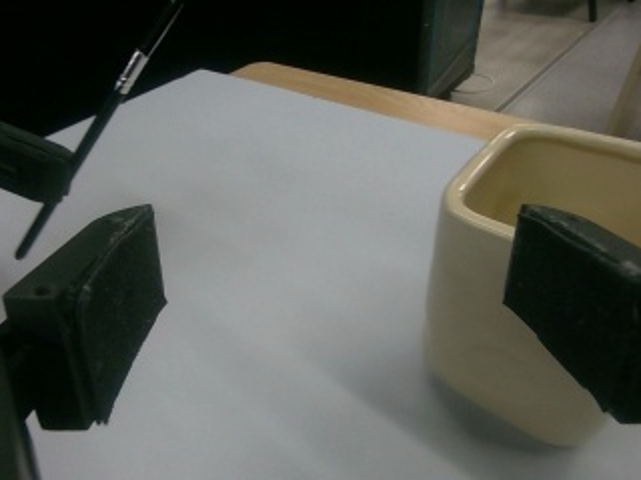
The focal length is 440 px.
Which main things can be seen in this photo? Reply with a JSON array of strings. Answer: ["cream-coloured container", "thin dark stick with a silver band", "black gripper fingers", "table"]
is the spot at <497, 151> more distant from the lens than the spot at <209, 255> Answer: No.
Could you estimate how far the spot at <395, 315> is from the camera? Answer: Approximately 0.253 m.
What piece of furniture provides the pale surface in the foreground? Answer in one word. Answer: Table
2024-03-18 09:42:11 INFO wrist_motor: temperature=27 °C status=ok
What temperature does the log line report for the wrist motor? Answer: 27 °C
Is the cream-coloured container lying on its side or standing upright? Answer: Standing upright
